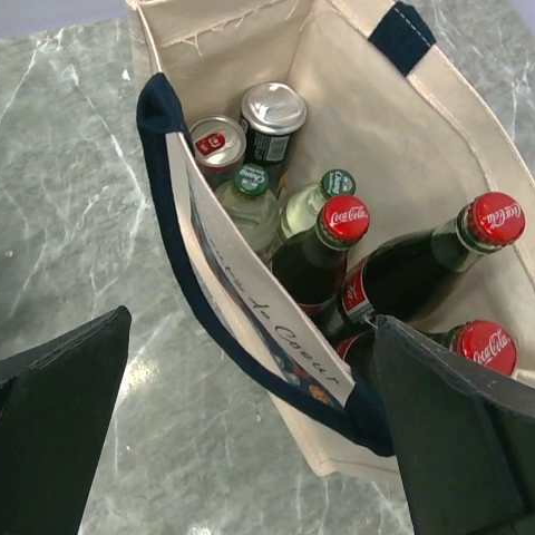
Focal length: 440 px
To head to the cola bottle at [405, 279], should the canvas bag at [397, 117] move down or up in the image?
down

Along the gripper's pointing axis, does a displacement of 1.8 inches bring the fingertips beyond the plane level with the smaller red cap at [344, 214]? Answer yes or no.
no

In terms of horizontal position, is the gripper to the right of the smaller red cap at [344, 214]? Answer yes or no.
no

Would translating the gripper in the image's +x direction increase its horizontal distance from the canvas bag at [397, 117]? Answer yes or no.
no

